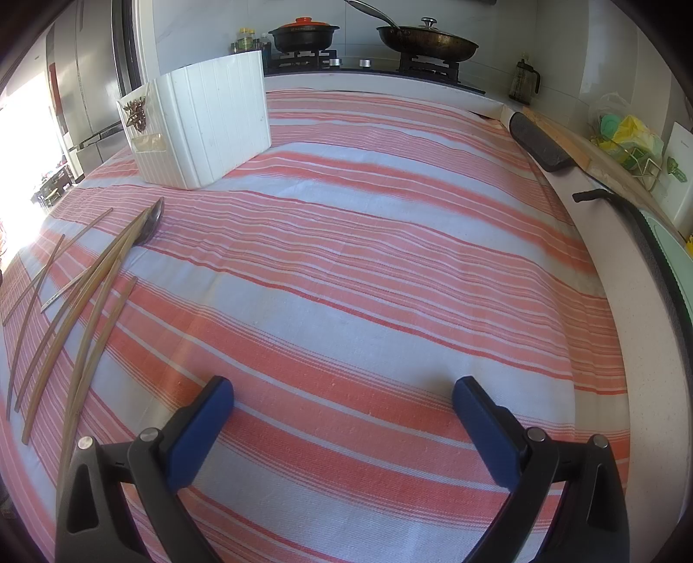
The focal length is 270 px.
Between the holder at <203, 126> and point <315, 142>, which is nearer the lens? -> holder at <203, 126>
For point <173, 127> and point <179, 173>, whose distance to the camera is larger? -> point <179, 173>
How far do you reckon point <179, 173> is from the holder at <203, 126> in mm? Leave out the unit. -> 53
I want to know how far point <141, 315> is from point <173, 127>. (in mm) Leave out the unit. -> 163
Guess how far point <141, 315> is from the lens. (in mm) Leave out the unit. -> 131
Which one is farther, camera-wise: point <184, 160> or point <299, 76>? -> point <299, 76>
